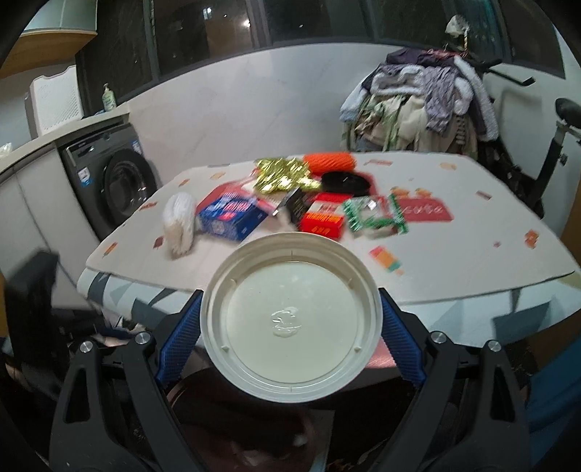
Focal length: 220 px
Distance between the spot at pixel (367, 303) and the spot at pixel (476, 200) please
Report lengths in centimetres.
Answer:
around 39 cm
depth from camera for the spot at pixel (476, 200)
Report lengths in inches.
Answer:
around 12 in
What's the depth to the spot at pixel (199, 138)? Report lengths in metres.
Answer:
around 1.20 m
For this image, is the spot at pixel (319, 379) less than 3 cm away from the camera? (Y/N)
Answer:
N
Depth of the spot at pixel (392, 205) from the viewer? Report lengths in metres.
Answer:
around 0.30 m
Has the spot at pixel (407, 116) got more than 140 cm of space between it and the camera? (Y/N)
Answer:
N
